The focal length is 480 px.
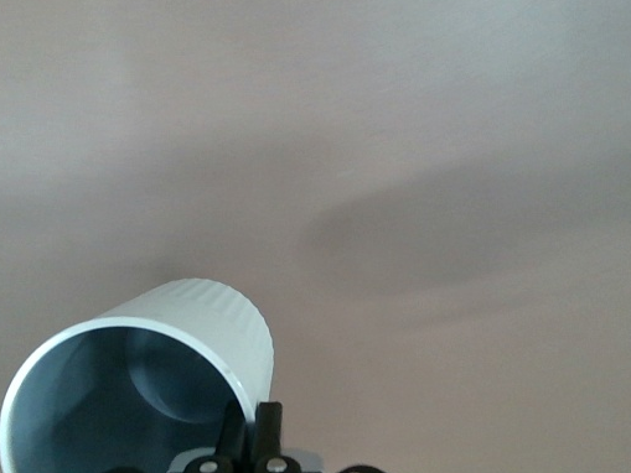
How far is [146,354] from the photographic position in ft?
0.714

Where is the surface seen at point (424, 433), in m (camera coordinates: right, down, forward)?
(0.091, 0.166, 0.401)

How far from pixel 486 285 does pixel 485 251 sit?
26 millimetres

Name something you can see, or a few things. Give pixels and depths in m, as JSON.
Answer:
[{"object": "cup", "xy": [135, 391], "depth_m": 0.213}]

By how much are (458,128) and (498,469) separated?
28.9 cm

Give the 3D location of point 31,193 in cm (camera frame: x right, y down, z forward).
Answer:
(-21.7, -3.3, 35.3)

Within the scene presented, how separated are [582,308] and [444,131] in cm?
16.9

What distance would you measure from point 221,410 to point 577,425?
312mm

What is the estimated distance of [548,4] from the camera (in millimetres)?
305

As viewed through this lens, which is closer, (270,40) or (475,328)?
(270,40)

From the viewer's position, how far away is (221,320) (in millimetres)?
168

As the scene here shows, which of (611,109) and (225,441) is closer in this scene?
(225,441)

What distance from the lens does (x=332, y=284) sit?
365mm

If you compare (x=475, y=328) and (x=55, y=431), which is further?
(x=475, y=328)

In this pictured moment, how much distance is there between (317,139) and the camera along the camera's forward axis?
334 millimetres

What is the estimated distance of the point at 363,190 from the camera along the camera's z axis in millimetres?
343

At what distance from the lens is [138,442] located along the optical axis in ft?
0.639

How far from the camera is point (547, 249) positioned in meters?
0.350
